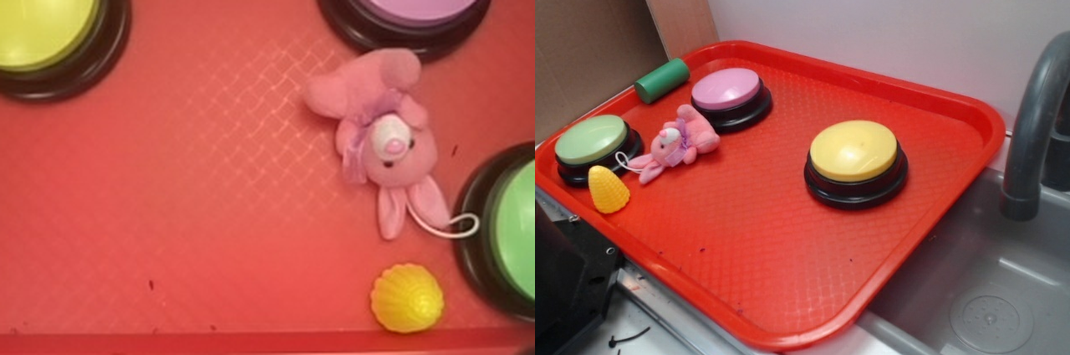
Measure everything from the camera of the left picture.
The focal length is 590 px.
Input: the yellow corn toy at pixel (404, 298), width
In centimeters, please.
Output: The yellow corn toy at pixel (404, 298): about 3.7 centimeters.
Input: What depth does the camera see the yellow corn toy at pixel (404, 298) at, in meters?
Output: I'd say 0.295 meters.
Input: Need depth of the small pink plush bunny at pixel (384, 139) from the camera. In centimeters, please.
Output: It's about 28.3 centimeters away.
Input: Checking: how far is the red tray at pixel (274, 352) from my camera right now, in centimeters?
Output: Roughly 29.6 centimeters from the viewpoint.
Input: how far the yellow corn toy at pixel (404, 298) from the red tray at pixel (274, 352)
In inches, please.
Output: Best guess: 2.8 inches.
